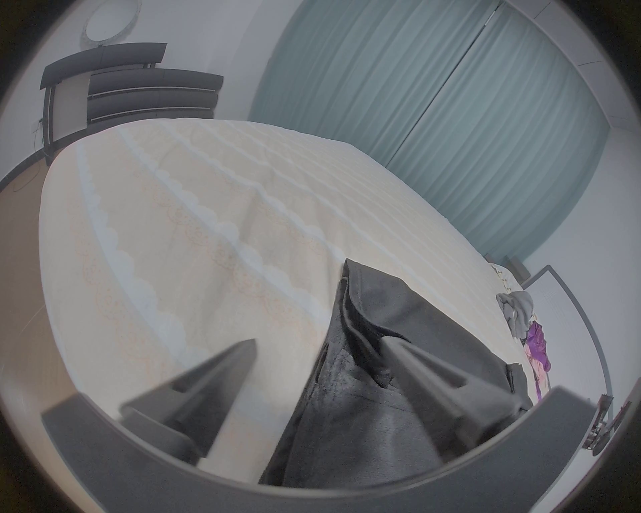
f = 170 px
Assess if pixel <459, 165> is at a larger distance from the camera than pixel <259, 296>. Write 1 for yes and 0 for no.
1
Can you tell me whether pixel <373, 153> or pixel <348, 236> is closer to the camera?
pixel <348, 236>
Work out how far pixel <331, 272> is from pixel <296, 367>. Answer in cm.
9.0 cm
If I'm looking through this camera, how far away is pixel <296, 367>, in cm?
9.5 cm
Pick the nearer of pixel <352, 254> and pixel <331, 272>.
pixel <331, 272>
